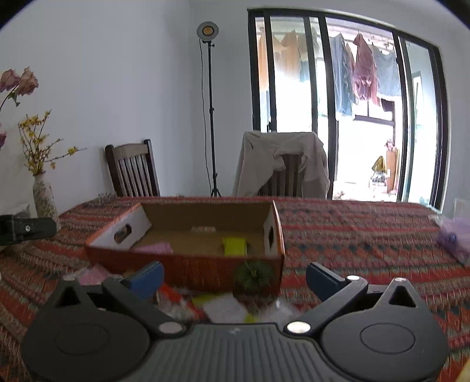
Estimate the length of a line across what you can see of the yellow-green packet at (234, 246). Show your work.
True span: about 4.3 cm
Edge pixels: (223, 246), (246, 246)
Span in the image = 246 - 223 = 23 px
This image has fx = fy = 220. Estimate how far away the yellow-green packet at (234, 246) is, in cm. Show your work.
Depth = focal length * true span / span in the image = 220 * 4.3 / 23 = 41.1 cm
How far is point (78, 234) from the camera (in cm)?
50.0
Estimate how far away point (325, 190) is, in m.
1.15
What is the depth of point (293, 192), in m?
1.25
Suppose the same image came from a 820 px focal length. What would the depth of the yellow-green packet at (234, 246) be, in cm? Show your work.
Depth = focal length * true span / span in the image = 820 * 4.3 / 23 = 153.3 cm
